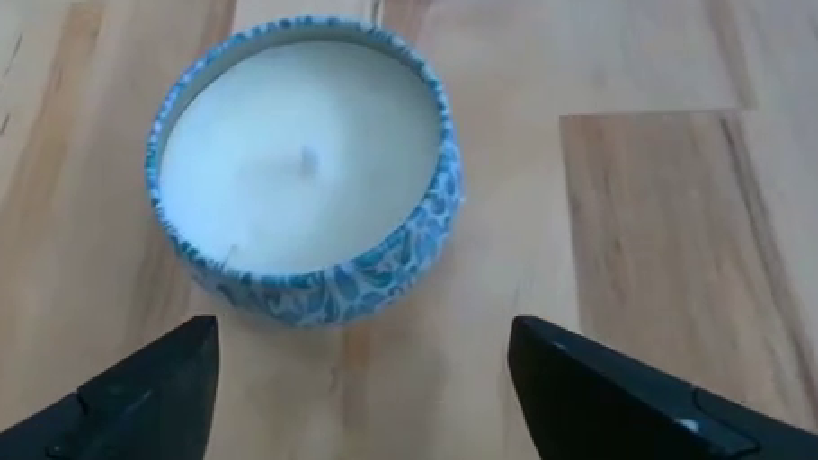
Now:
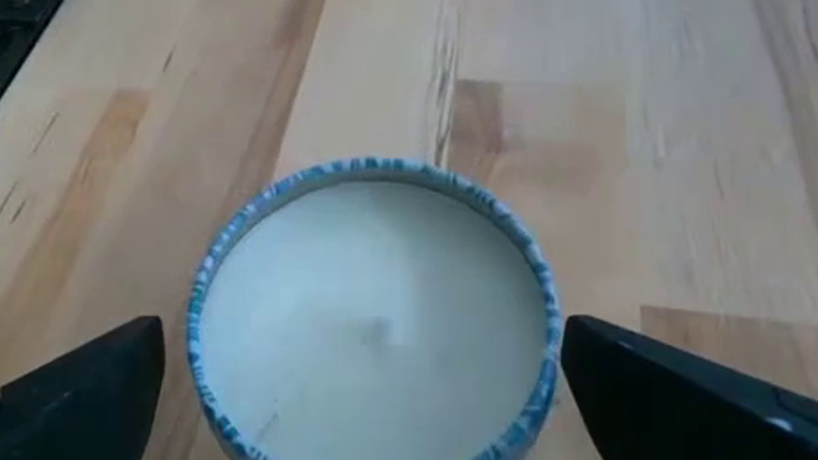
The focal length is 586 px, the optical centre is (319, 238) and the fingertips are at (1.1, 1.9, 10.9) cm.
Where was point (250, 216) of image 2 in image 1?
[189, 84]
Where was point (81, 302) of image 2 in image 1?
[72, 192]
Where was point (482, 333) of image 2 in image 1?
[398, 145]
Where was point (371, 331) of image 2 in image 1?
[303, 161]
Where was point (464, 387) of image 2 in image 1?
[383, 190]
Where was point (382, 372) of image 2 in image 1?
[317, 194]
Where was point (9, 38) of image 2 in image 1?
out of view
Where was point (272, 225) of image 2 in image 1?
[215, 90]
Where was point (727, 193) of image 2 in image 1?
[633, 6]
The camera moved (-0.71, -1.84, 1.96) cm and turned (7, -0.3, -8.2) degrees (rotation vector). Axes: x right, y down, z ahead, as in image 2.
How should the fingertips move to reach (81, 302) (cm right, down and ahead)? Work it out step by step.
Match in image 1: (72, 192)
Lens distortion: small
Corrected for the turn = (72, 192) rotated by (-7, 0.3, 8.2) degrees = (81, 229)
Shift in y = 229 - 302 = -73 px
Pixels from centre = 229 - 238 = -9 px
Depth = (focal length * move down - pixels from centre * move ahead) / shift = (586 * (-1.84) - (-9) * 1.96) / (-73) = (-1078.24 - (-17.64)) / (-73) = -1060.6 / (-73) = 14.5 cm
Right of the camera = (x - centre x) * depth / focal length = (81 - 319) * 14.5 / 586 = -5.9 cm
Down from the camera = (y - centre y) * depth / focal length = (302 - 238) * 14.5 / 586 = 1.6 cm
From the fingertips = (right, down, depth) - fingertips = (-5.9, 1.6, 14.5) - (1.1, 1.9, 10.9) = (-7.0, -0.3, 3.6) cm
Would closing now pinch that exact spot? no
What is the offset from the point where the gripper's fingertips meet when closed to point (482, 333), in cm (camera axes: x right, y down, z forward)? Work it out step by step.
Match in image 1: (398, 145)
Lens distortion: small
Corrected for the turn = (398, 145) rotated by (-7, 0.3, 8.2) degrees = (408, 229)
Shift in y = 229 - 333 = -104 px
Pixels from centre = 229 - 238 = -9 px
Depth = (focal length * move down - pixels from centre * move ahead) / shift = (586 * (-1.84) - (-9) * 1.96) / (-104) = (-1078.24 - (-17.64)) / (-104) = -1060.6 / (-104) = 10.2 cm
Right of the camera = (x - centre x) * depth / focal length = (482 - 319) * 10.2 / 586 = 2.8 cm
Down from the camera = (y - centre y) * depth / focal length = (333 - 238) * 10.2 / 586 = 1.7 cm
From the fingertips = (right, down, depth) - fingertips = (2.8, 1.7, 10.2) - (1.1, 1.9, 10.9) = (1.7, -0.2, -0.7) cm
Would closing now pinch that exact spot? yes
